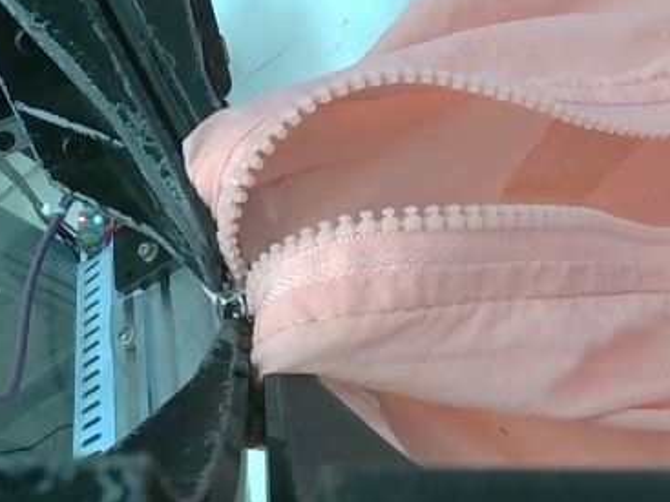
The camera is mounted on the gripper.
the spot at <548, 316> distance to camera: 5.1 in
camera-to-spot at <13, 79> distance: 6.7 in
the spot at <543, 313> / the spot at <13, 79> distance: 5.3 in
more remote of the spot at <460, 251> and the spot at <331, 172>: the spot at <331, 172>
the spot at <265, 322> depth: 4.7 in
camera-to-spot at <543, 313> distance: 5.0 in
